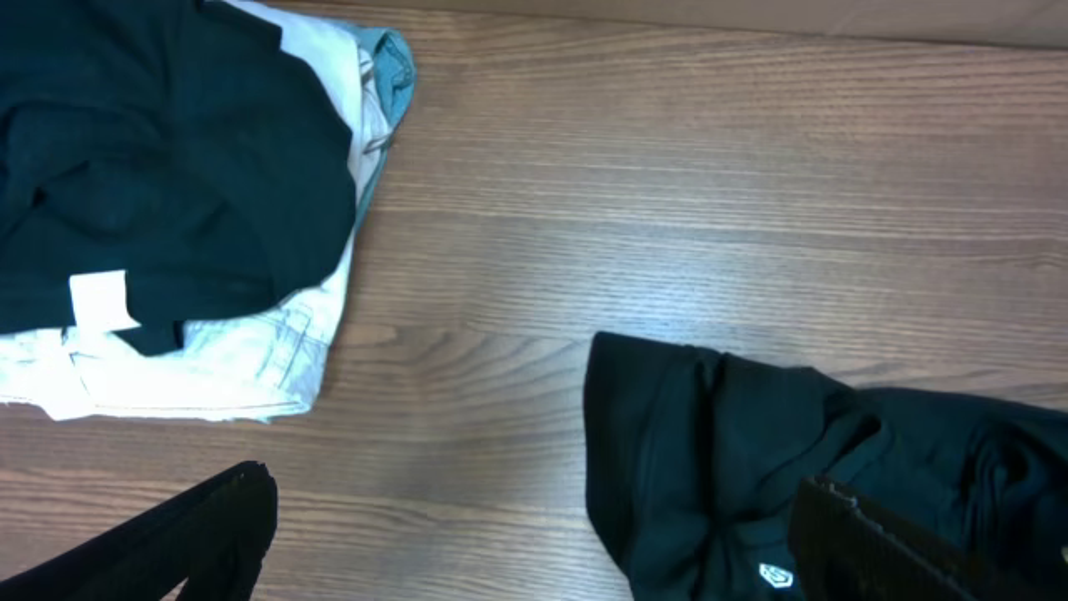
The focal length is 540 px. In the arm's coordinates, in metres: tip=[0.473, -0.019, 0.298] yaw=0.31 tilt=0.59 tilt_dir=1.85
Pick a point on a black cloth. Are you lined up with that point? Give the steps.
Black cloth: pixel (176, 181)
Spot straight below the gripper: (524, 402)
Error right in the image ≈ -0.193 m
Error up in the image ≈ 0.125 m
Image right, in the arm's axes = (cos(yaw), sin(yaw)) = (cos(0.31), sin(0.31)) = (0.952, 0.305)
Image up, in the arm's axes = (-sin(yaw), cos(yaw)) = (-0.305, 0.952)
Move = error right × image right + error up × image up = -0.193 × (0.952, 0.305) + 0.125 × (-0.305, 0.952) = (-0.222, 0.060) m
New position = tip + move = (0.473, -0.019) + (-0.222, 0.060) = (0.251, 0.041) m
Length of the move = √((-0.222)² + 0.060²) = 0.230 m
Lined up (within 0.02 m)? 0.230 ≥ 0.02, so no
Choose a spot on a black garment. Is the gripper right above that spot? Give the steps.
Black garment: pixel (713, 426)
Spot straight below the gripper: (524, 402)
Error right in the image ≈ 0.122 m
Error up in the image ≈ -0.012 m
Image right, in the arm's axes = (cos(yaw), sin(yaw)) = (cos(0.31), sin(0.31)) = (0.952, 0.305)
Image up, in the arm's axes = (-sin(yaw), cos(yaw)) = (-0.305, 0.952)
Move = error right × image right + error up × image up = 0.122 × (0.952, 0.305) + (-0.012) × (-0.305, 0.952) = (0.120, 0.026) m
New position = tip + move = (0.473, -0.019) + (0.120, 0.026) = (0.593, 0.007) m
Length of the move = √(0.120² + 0.026²) = 0.123 m
Lined up (within 0.02 m)? 0.123 ≥ 0.02, so no
